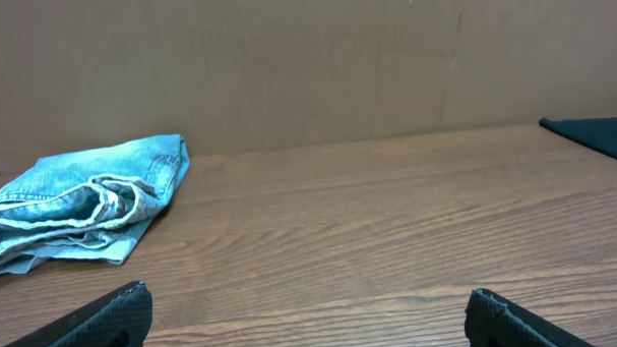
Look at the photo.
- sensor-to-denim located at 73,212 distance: 14.0 inches.
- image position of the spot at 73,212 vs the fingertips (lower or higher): Higher.
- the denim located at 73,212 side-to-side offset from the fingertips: Left by 10.1 inches.
